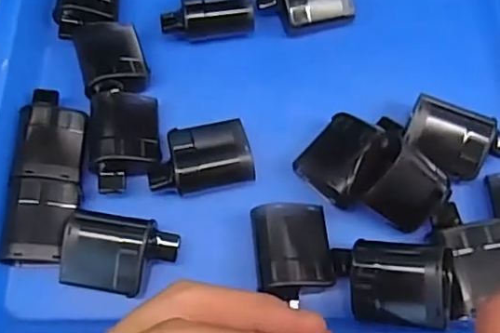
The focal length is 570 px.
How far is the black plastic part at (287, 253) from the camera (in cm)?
28.9
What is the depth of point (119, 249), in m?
0.274
